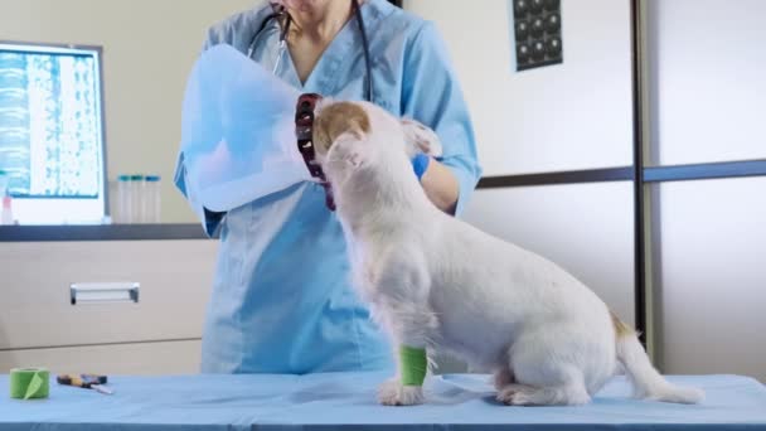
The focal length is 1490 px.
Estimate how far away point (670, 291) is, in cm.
280.9
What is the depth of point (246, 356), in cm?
203.1
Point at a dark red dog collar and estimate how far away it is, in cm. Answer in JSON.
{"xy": [308, 141], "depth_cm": 168.0}
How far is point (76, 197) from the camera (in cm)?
327.6
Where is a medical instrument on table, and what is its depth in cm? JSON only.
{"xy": [86, 382], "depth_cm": 179.3}
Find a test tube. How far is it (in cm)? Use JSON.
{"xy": [124, 199], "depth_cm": 336.7}
